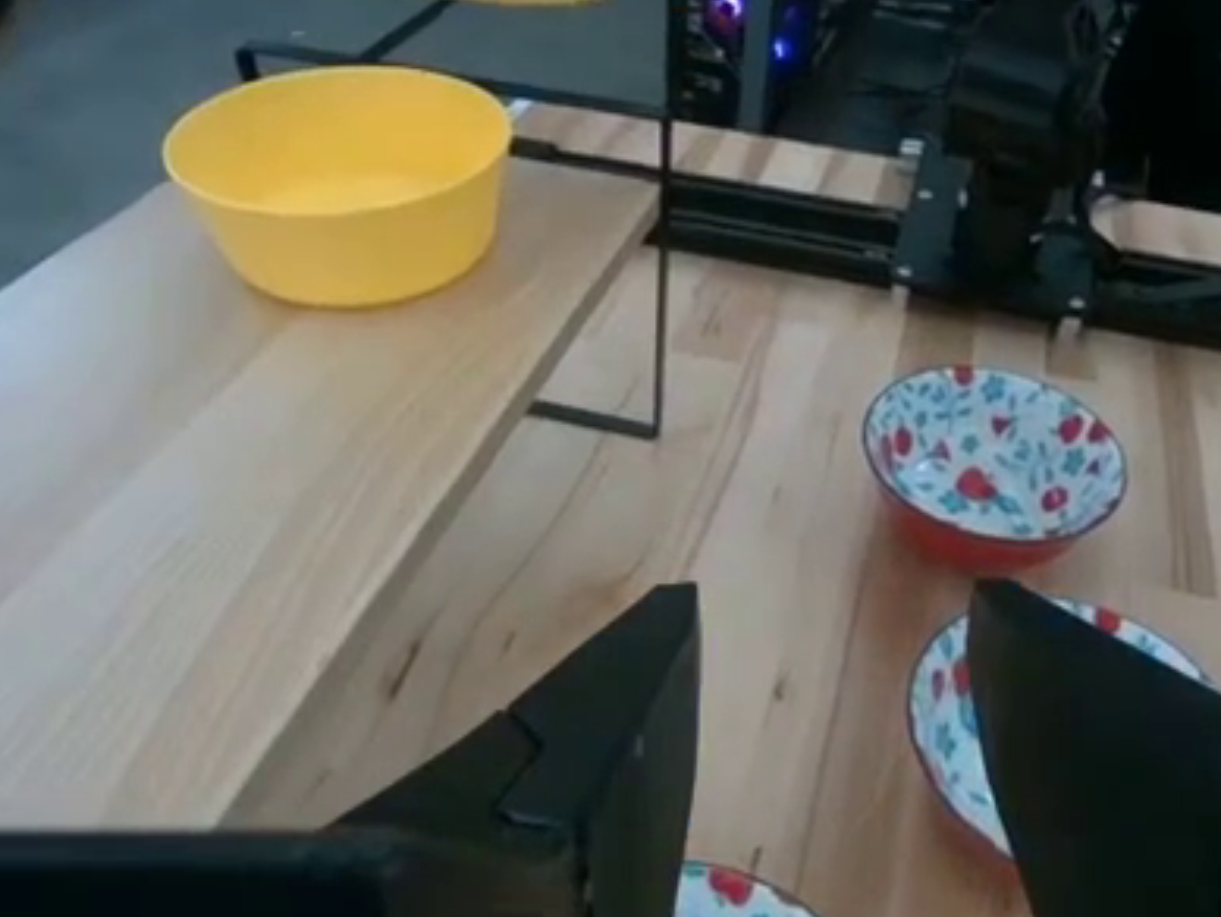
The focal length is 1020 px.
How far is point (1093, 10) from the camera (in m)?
0.532
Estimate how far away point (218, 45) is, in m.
2.884
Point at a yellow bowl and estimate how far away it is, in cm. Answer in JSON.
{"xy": [337, 164], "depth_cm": 40.2}
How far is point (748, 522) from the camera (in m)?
0.501
